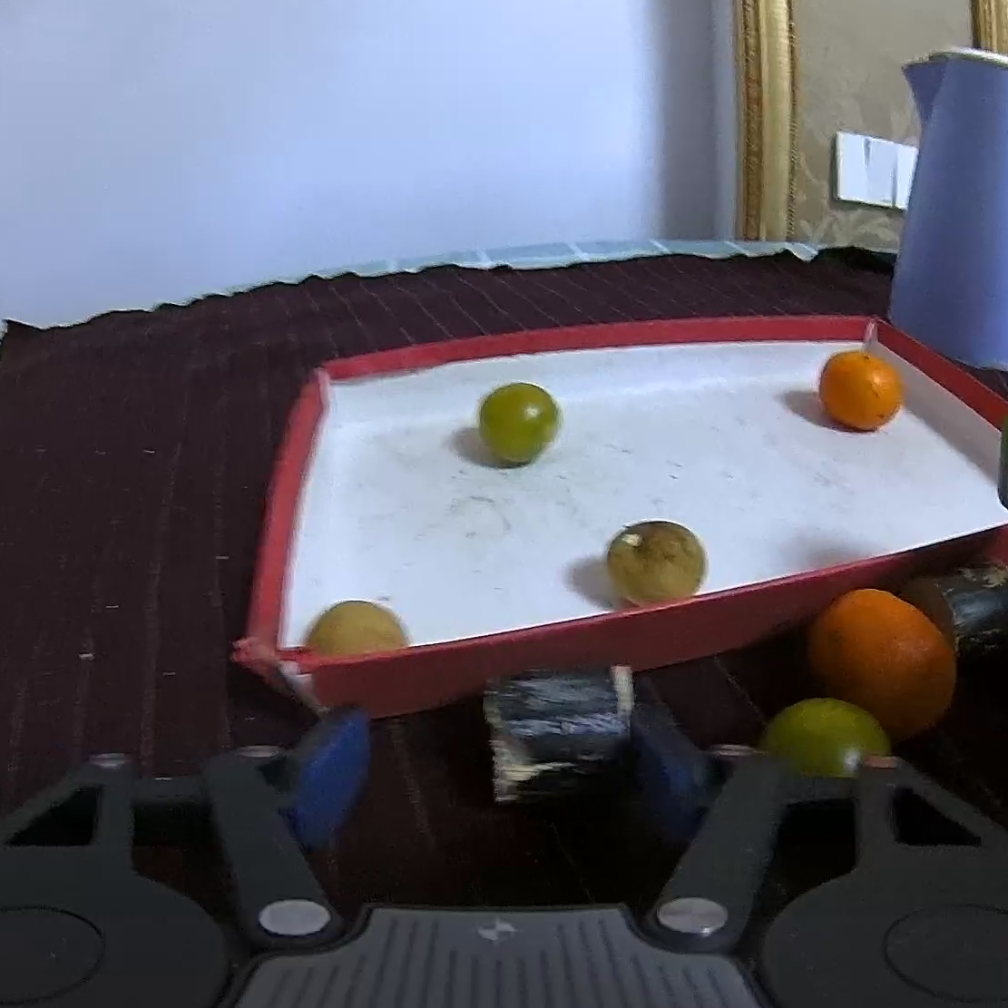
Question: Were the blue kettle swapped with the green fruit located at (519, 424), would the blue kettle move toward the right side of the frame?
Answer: no

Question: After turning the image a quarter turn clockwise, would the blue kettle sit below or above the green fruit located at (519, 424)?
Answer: below

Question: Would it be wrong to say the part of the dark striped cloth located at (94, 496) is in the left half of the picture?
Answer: no

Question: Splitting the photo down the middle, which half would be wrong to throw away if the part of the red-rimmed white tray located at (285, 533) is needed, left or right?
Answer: left

